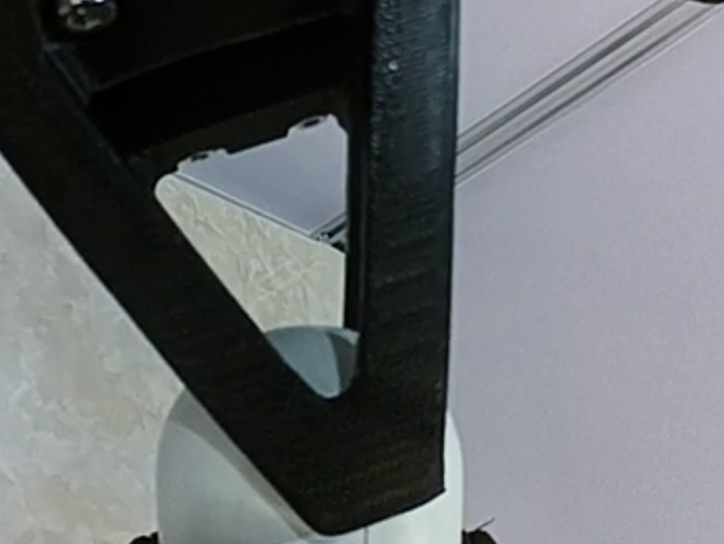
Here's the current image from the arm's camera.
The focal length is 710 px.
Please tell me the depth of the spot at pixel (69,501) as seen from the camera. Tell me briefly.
Looking through the camera, the spot at pixel (69,501) is about 0.368 m away.

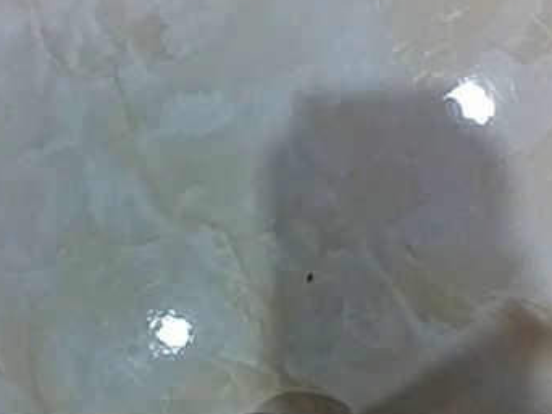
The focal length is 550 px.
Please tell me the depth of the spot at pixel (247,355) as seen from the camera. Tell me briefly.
Looking through the camera, the spot at pixel (247,355) is about 0.093 m away.

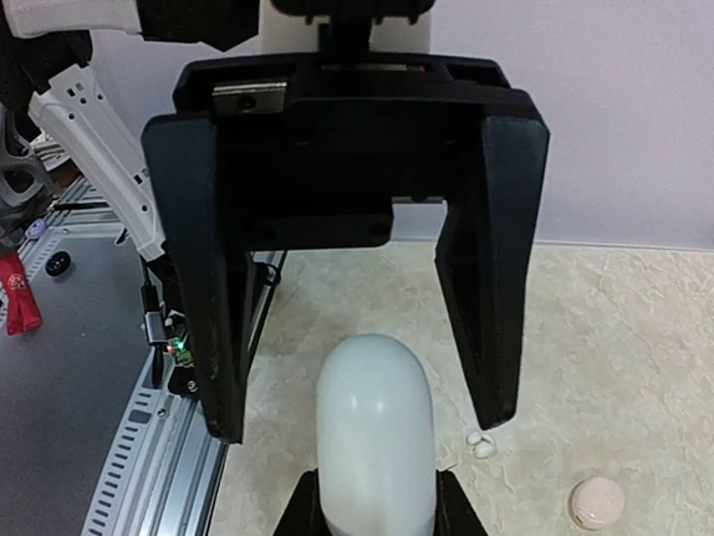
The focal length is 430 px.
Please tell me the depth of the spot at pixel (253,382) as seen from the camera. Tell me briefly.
Looking through the camera, the spot at pixel (253,382) is about 0.432 m away.

